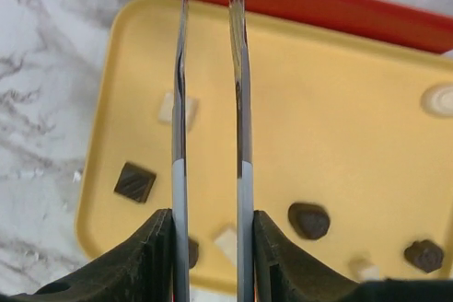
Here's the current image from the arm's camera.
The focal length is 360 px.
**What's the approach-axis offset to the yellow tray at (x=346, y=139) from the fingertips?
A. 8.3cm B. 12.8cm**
B. 12.8cm

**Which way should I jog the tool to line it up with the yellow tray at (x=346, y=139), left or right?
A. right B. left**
A. right

